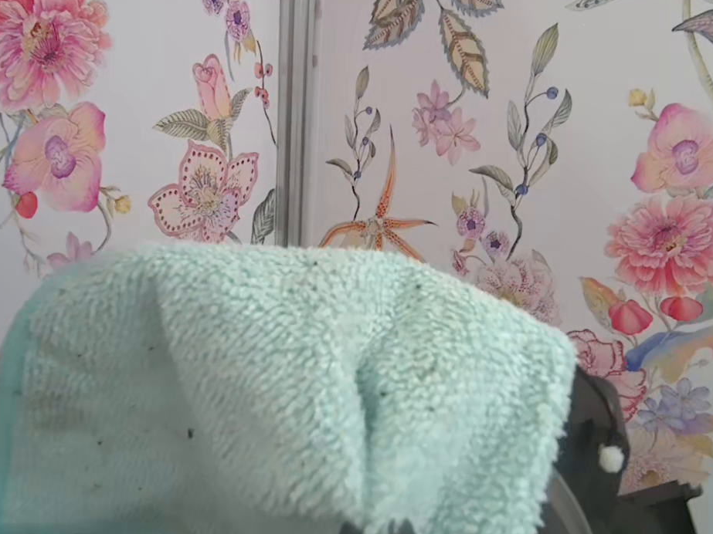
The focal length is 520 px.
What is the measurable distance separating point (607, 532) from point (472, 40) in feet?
1.663

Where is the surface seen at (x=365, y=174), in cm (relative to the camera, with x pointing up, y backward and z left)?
(11.9, -70.5, -1.4)

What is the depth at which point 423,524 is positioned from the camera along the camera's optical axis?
3.50 inches

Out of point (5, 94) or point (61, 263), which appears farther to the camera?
point (61, 263)

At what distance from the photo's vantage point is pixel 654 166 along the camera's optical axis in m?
0.530

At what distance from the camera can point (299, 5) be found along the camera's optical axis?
0.662 meters

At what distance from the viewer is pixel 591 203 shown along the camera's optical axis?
572 millimetres

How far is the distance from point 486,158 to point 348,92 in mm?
202

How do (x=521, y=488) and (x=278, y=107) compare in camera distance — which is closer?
(x=521, y=488)

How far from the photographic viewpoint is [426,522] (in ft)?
0.294

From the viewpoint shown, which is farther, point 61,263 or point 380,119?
point 380,119

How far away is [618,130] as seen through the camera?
0.539m

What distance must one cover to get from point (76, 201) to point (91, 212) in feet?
0.065

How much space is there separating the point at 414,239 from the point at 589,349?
25.3cm

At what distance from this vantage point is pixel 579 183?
1.878 ft

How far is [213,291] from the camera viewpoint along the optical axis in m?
0.100

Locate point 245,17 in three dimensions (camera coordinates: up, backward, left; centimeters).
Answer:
(28.0, -62.3, 13.2)
